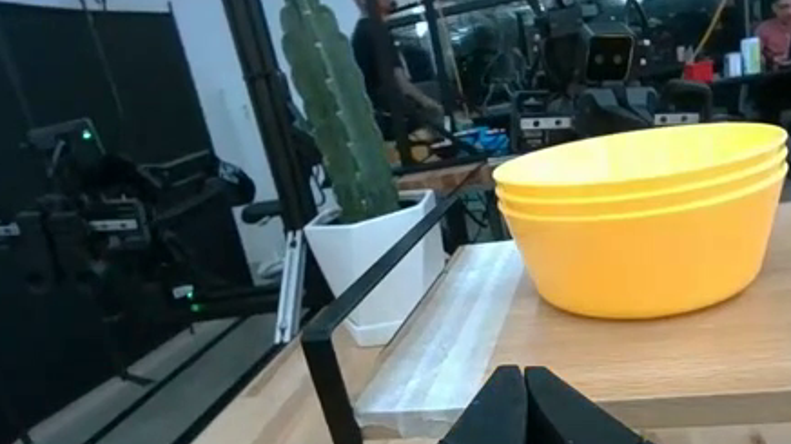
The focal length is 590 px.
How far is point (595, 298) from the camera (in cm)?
22.8
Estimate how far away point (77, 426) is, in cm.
253.1
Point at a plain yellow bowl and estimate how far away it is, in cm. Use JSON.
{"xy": [635, 265], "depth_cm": 21.4}
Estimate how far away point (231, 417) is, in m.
0.543
